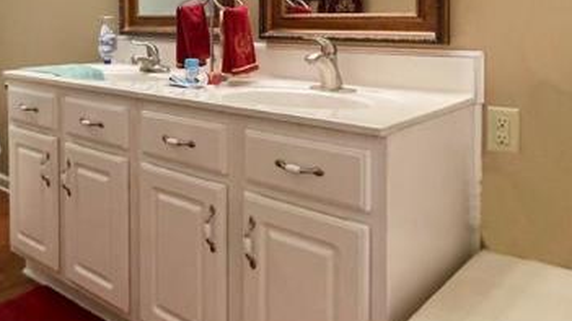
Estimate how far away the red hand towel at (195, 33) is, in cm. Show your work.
Endpoints: (199, 0), (200, 64)
Physical size ≈ 22.2 cm
Apparent size = √((200 - 199)² + (64 - 0)²) = 64 px
Focal length ≈ 720 px
Depth = focal length × physical size / apparent size = 720 × 22.2 / 64 = 249.8 cm
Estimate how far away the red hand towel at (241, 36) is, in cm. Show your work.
Endpoints: (238, 4), (239, 75)
Physical size ≈ 23.1 cm
Apparent size = √((239 - 238)² + (75 - 4)²) = 71 px
Depth = focal length × physical size / apparent size = 720 × 23.1 / 71 = 234.3 cm
